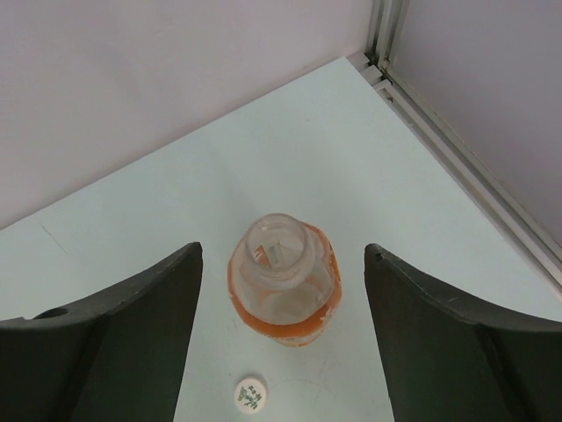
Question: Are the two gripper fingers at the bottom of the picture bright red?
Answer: No, the two gripper fingers are dark, nearly black.

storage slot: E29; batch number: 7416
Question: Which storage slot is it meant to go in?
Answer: It is meant to go in storage slot E29.

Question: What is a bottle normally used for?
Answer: A bottle is normally used for holding and pouring liquids.

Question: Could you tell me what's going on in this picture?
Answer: Two dark gripper fingers reach over a pale surface towards a clear plastic container with an orange band, with a small white disc lying nearby.

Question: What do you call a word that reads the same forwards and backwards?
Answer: A word that reads the same in both directions is called a palindrome.

